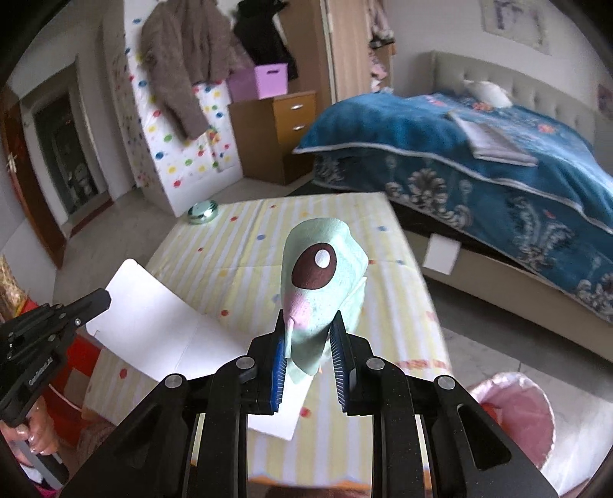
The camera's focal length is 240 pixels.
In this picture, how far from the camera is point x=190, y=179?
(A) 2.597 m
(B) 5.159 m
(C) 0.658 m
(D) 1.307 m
(D)
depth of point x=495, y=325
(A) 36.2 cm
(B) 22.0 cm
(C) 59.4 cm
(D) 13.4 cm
(C)
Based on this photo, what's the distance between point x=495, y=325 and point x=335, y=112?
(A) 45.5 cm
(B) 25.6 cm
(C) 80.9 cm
(C)
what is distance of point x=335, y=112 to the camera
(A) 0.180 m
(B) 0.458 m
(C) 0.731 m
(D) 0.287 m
(B)
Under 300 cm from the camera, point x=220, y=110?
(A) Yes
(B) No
(A)
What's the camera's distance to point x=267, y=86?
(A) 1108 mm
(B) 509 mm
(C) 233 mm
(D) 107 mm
(A)
